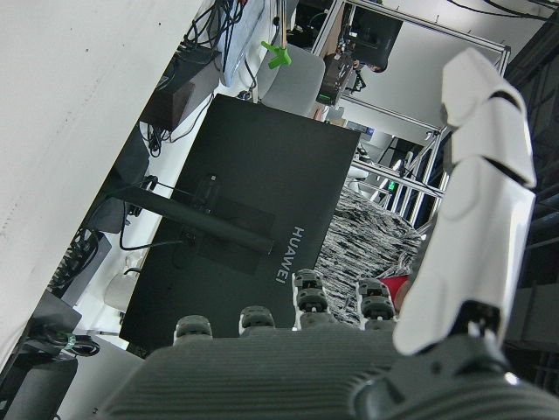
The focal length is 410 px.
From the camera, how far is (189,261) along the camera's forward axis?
761 millimetres

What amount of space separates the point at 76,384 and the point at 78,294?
0.202 m

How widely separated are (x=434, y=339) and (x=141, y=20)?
1.902 ft

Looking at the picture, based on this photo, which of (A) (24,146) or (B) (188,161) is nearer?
(A) (24,146)

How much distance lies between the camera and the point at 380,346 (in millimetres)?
102

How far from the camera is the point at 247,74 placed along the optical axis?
125.7 cm

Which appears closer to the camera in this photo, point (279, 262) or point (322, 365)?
point (322, 365)

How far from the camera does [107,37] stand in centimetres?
48.9

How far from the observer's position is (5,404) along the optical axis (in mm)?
593

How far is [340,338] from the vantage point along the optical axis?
11.0cm

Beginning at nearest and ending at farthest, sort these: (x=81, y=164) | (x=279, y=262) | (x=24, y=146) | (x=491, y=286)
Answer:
1. (x=491, y=286)
2. (x=24, y=146)
3. (x=81, y=164)
4. (x=279, y=262)

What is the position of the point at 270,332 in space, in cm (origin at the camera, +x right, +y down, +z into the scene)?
(-0.3, 3.4, 11.8)

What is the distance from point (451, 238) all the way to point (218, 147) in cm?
73.1

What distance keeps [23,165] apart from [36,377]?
0.389 meters

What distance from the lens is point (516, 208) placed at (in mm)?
89

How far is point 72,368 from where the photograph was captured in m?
0.745

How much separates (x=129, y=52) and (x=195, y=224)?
27.7 cm

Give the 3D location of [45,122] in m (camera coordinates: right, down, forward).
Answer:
(-0.258, -0.099, 0.444)

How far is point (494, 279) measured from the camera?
0.082 m

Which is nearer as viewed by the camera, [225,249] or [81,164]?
[81,164]

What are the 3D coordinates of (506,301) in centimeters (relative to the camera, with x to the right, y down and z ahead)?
(4.5, 1.8, 8.1)

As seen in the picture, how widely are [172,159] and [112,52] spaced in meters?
0.448

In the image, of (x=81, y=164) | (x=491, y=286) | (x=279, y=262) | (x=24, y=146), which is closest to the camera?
(x=491, y=286)
